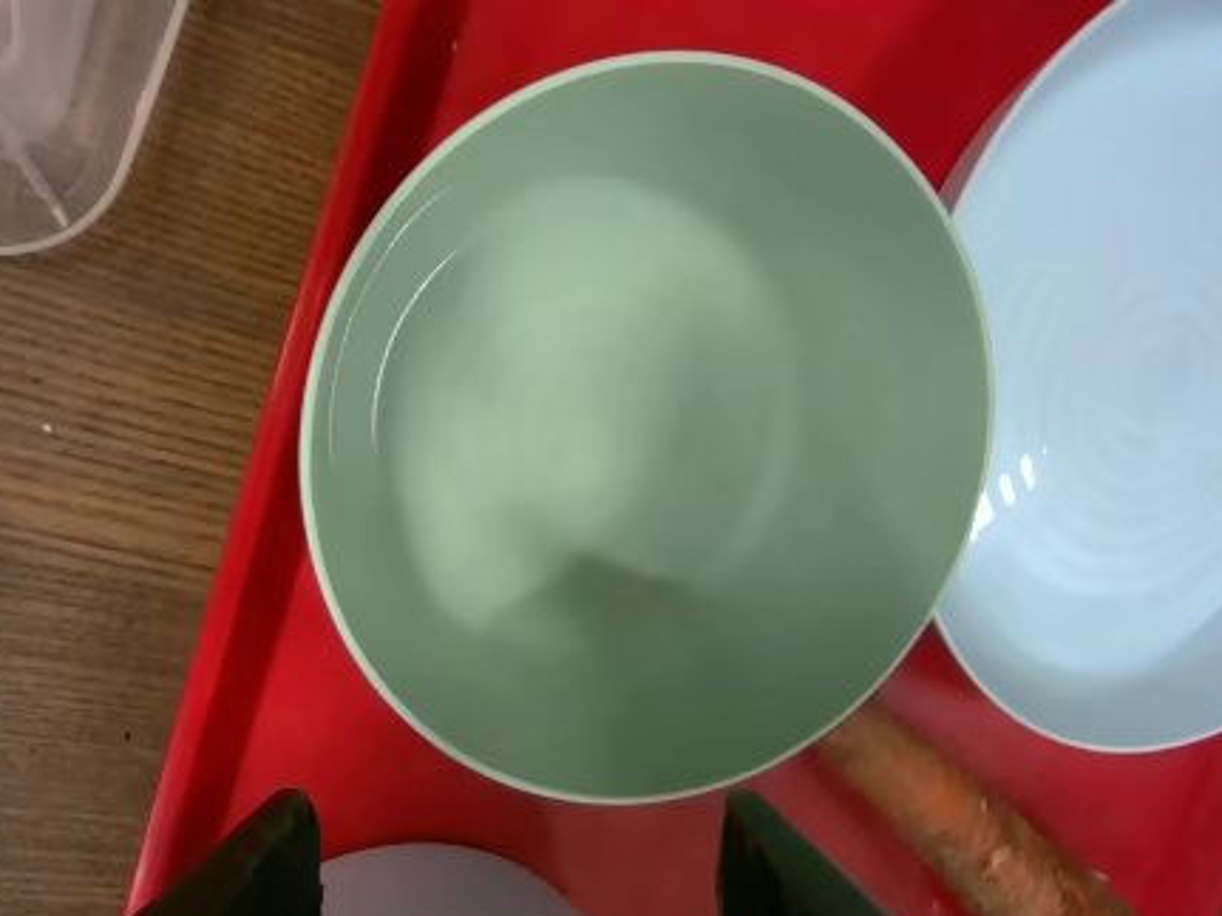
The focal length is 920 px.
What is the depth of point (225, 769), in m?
0.186
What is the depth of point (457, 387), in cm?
17.8
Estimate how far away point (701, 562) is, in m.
0.198
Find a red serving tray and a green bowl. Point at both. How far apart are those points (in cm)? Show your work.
Red serving tray: at (287, 724), depth ~ 18.8 cm
Green bowl: at (647, 401), depth ~ 19.0 cm
Gap across the image ~ 9.9 cm
Depth gap = 19.0 - 18.8 = 0.2 cm
Straight-line distance = sqrt(gap across the image**2 + depth gap**2) = sqrt(9.9**2 + 0.2**2) = 9.9 cm
